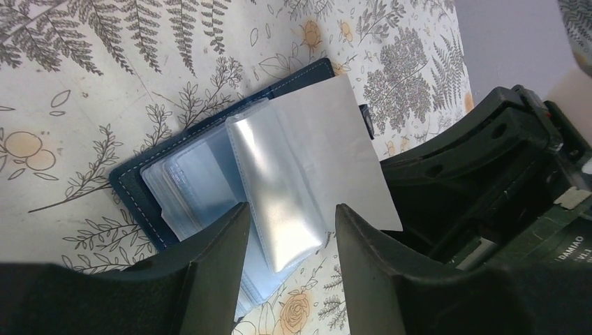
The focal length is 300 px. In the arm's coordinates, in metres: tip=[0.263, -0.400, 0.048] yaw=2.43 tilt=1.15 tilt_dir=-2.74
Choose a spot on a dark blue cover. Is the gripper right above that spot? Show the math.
Dark blue cover: at (128, 184)
Going straight down, the gripper lands at: (284, 208)
Offset right in the picture ~ -0.064 m
Offset up in the picture ~ 0.010 m
Picture right, in the arm's axes = (cos(yaw), sin(yaw)) = (cos(2.43), sin(2.43)) = (-0.757, 0.653)
Picture up, in the arm's axes = (-sin(yaw), cos(yaw)) = (-0.653, -0.757)
Move = offset right * picture right + offset up * picture up = -0.064 * (-0.757, 0.653) + 0.010 * (-0.653, -0.757) = (0.042, -0.049) m
New position = tip + move = (0.263, -0.400) + (0.042, -0.049) = (0.305, -0.449) m
Length of the move = sqrt(0.042**2 + (-0.049)**2) = 0.065 m
Lined up (within 0.02 m)? 0.065 >= 0.02, so no
